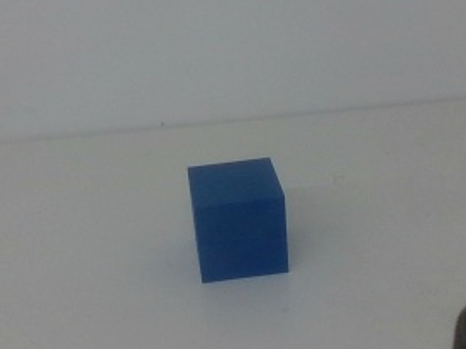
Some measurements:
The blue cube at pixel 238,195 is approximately 4.9 cm in width.
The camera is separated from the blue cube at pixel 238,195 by 41.8 cm.
